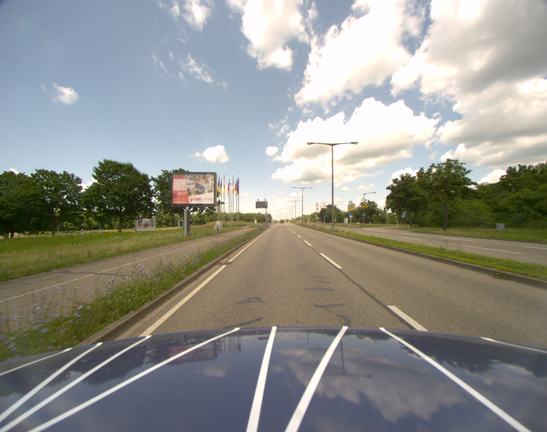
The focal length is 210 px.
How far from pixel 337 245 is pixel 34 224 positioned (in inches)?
2069

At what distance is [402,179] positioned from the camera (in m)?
46.1

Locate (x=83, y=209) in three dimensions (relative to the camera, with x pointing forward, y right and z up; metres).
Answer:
(40.29, -36.33, 1.24)

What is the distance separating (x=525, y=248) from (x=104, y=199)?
158ft

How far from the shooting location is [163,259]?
8381mm

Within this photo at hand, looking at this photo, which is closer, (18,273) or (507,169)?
(18,273)

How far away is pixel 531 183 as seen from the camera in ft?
115

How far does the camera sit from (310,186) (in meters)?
58.2

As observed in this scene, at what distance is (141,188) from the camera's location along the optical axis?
38.3 meters

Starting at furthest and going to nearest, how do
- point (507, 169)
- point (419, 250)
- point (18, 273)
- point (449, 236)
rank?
point (507, 169) > point (449, 236) > point (419, 250) > point (18, 273)

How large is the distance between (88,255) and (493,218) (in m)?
41.2

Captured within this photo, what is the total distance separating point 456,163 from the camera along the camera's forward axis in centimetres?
2455

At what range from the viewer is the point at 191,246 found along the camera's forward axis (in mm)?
12579

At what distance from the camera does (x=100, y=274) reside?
6.16 meters

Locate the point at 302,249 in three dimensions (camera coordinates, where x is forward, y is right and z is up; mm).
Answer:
(11419, 1606, -1865)

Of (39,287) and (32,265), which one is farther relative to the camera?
(32,265)

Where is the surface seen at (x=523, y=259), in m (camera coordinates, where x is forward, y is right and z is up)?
(8.07, 9.77, -1.70)

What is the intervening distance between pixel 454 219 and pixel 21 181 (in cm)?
7529

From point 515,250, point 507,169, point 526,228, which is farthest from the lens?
point 507,169

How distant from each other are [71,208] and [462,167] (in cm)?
5866

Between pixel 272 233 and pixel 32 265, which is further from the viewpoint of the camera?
pixel 272 233

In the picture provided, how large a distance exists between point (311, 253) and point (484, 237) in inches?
719

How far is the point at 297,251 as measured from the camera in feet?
35.9
